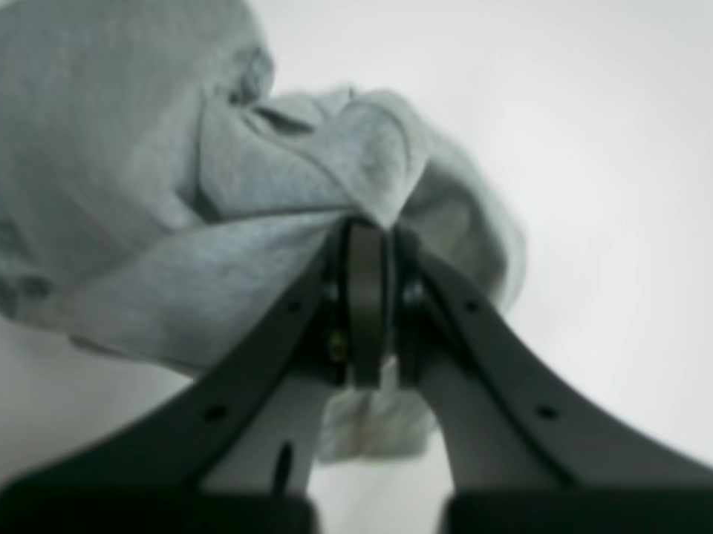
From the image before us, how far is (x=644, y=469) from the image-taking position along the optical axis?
4.7 centimetres

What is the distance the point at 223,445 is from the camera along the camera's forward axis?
2.11 inches

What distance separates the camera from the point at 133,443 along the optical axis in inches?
2.12

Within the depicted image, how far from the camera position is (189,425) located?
0.187ft

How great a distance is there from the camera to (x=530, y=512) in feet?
0.123

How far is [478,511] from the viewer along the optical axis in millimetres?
38

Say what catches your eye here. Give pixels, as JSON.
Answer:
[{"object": "T-shirt", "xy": [131, 185]}]

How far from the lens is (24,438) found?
24.1cm

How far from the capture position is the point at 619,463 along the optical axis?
0.047m
